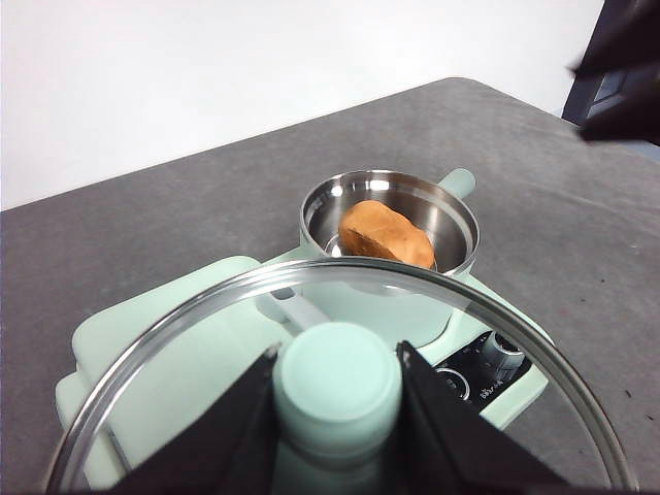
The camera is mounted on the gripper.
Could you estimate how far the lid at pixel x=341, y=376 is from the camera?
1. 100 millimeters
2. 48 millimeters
1
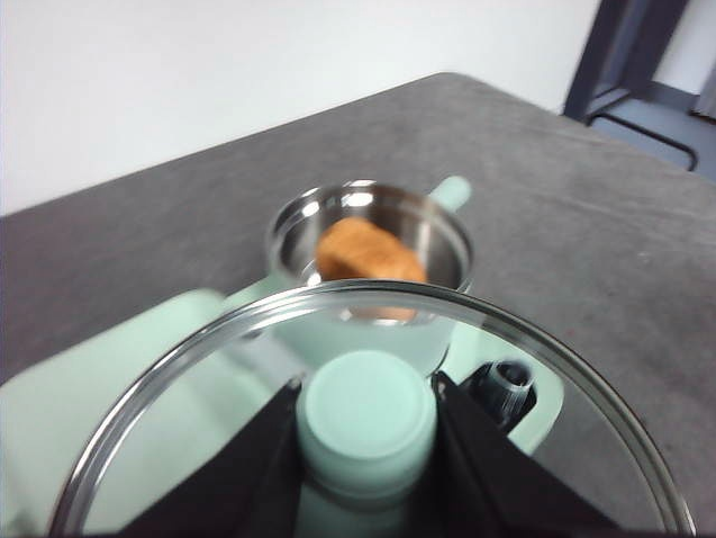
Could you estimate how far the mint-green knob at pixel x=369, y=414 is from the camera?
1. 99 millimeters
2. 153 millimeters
1
